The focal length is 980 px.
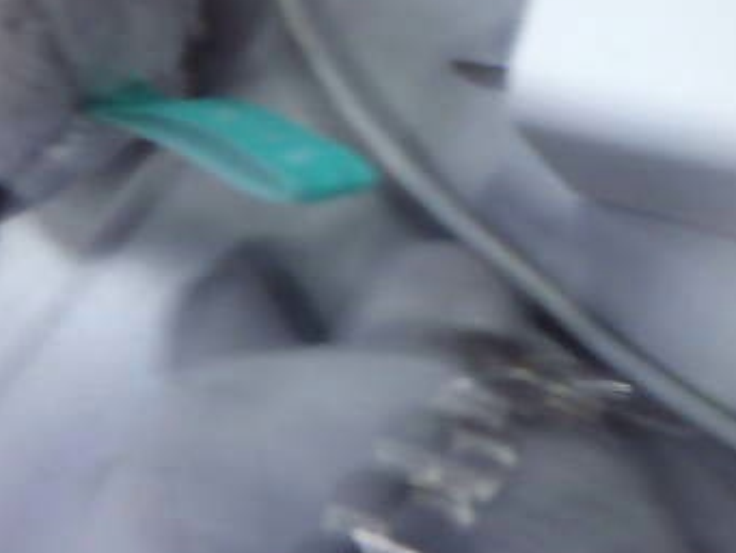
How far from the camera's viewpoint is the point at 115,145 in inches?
4.60

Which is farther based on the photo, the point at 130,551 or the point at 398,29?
the point at 398,29

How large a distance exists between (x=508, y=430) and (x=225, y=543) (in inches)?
0.97

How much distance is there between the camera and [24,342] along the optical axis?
14.7cm

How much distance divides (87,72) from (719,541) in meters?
0.087

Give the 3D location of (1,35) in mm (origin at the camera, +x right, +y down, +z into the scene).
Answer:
(-34, -23, 97)

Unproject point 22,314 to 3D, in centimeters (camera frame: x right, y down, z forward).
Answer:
(-4.9, 0.5, 14.8)

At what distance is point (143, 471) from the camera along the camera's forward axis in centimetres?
8.8

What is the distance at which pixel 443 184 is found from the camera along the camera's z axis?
0.420 ft

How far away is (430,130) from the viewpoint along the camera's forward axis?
130 millimetres

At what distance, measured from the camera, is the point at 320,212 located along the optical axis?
5.27 inches

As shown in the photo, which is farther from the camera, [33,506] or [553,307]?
[33,506]

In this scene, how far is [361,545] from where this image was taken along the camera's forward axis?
0.254ft

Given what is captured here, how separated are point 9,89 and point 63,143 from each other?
0.40 inches

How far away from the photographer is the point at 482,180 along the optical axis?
0.126 metres

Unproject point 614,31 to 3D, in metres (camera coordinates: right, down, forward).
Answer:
(0.020, -0.020, 0.079)

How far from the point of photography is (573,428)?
84mm

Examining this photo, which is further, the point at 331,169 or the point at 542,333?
the point at 542,333

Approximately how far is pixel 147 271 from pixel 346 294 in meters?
0.030

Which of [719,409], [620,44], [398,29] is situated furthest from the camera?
[398,29]

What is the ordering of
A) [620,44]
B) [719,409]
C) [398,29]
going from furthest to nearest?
[398,29]
[719,409]
[620,44]
